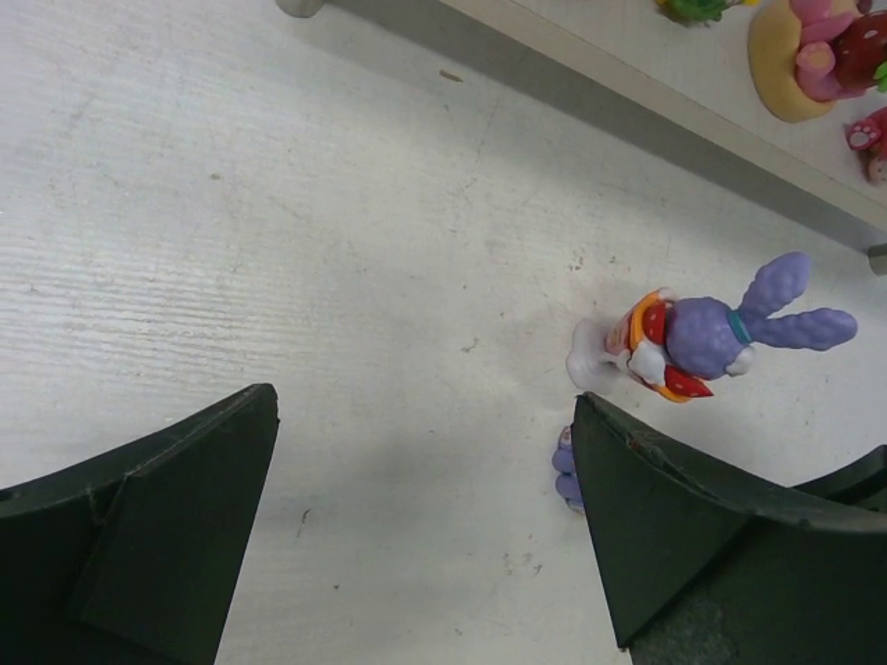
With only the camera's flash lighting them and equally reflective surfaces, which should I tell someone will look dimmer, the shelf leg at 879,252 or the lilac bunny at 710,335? the shelf leg
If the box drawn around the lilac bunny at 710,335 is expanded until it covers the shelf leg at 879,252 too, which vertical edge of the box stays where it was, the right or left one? left
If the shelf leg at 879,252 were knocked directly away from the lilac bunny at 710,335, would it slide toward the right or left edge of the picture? right
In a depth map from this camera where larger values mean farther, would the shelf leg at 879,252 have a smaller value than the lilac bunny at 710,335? no
